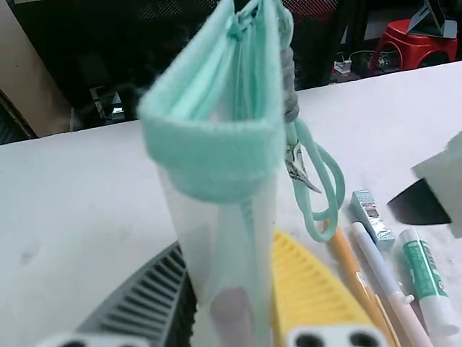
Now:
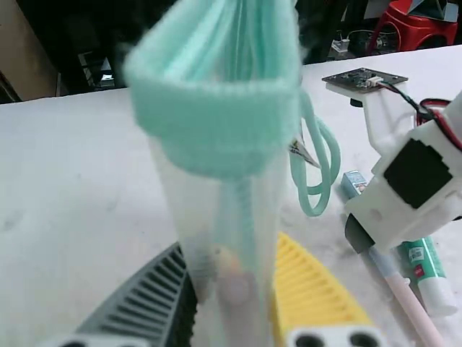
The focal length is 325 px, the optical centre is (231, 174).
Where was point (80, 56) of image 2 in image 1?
[92, 90]
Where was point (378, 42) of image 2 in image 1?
[380, 61]
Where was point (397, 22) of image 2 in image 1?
[397, 41]
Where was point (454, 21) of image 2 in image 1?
[454, 37]
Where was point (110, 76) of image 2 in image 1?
[121, 109]
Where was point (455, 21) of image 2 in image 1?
[454, 37]
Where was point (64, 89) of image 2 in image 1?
[78, 123]
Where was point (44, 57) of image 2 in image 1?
[57, 94]
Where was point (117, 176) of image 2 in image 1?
[129, 205]
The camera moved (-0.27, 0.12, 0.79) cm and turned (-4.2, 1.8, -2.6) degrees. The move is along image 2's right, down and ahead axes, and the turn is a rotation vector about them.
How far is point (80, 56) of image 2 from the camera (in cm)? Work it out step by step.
In image 1: (92, 90)
Lens distortion: small
With the camera's turn undone = (92, 90) rotated by (4.2, -1.8, 2.6) degrees = (81, 56)
Disparity in x = 81 - 80 = 1 px, too small to triangulate
Estimated depth ≈ 148.0 cm
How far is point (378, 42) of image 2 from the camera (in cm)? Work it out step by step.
In image 1: (380, 61)
Lens distortion: small
With the camera's turn undone = (380, 61) rotated by (4.2, -1.8, 2.6) degrees = (377, 42)
Disparity in x = 377 - 378 = -1 px, too small to triangulate
Estimated depth ≈ 176.5 cm
